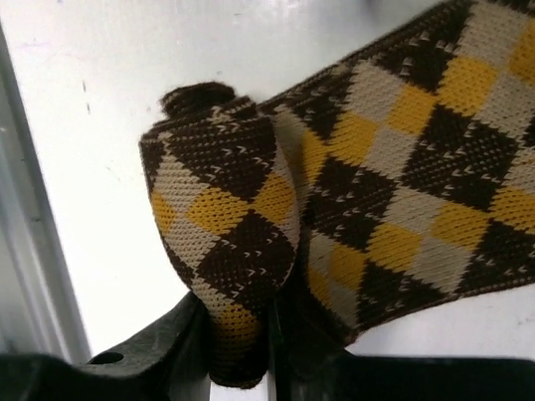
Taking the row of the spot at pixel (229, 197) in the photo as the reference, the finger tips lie below it.
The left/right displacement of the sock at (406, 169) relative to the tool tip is 2 inches to the right.
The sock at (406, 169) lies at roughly 4 inches from the camera.
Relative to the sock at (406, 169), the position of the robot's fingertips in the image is lower.
